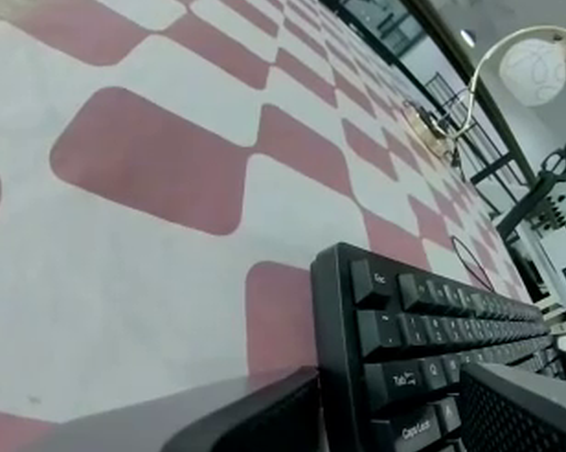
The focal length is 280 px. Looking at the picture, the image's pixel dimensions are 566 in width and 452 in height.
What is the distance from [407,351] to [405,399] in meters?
0.020

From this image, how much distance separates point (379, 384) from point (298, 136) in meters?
0.175

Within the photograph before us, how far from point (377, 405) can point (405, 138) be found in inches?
16.82

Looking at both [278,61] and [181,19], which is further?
[278,61]

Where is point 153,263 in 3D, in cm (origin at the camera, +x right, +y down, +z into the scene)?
(-4.5, 1.3, 10.1)

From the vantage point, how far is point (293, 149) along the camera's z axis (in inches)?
7.76

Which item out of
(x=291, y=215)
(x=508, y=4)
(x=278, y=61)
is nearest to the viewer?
(x=291, y=215)

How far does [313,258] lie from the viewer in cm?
14.7

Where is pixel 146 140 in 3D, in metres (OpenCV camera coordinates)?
(-0.063, -0.037, 0.127)

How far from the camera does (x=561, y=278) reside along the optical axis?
4.384 feet

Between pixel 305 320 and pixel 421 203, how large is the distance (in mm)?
247

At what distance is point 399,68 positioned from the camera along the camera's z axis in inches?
39.67

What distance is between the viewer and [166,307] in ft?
0.312

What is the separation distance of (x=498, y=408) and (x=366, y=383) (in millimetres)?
50

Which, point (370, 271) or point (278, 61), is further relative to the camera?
point (278, 61)

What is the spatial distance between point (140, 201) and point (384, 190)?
0.691 feet

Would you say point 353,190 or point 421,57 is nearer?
point 353,190

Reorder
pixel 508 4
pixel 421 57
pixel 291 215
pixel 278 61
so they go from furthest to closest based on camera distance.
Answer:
pixel 421 57
pixel 508 4
pixel 278 61
pixel 291 215

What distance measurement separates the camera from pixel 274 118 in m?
0.204

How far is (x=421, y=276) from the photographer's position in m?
0.125

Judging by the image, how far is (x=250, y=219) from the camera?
0.138 m

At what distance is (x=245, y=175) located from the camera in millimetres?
153

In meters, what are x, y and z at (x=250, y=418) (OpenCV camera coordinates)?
(-0.012, 0.052, 0.072)
